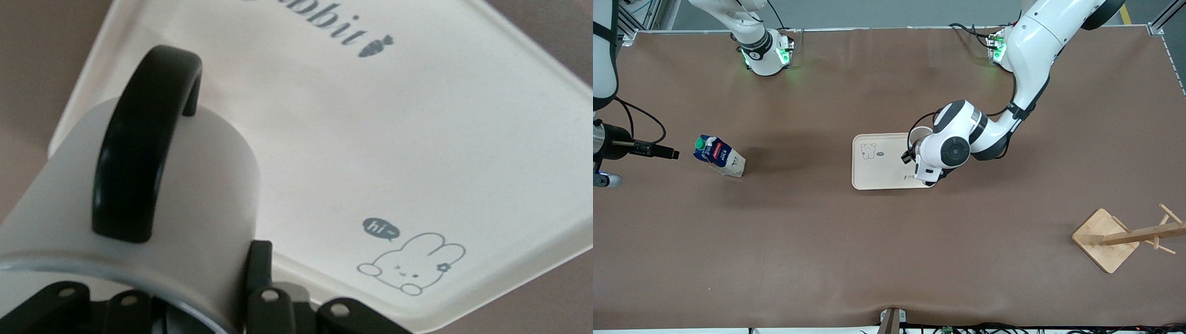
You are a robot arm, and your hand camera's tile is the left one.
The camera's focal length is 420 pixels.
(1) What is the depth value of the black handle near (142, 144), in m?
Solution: 0.105 metres
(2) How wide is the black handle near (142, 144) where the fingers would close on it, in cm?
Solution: 1.6 centimetres
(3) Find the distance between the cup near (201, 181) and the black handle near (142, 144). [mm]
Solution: 36 millimetres
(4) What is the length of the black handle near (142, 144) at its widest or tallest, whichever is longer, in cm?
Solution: 5.7 centimetres
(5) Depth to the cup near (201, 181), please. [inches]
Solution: 5.4 inches
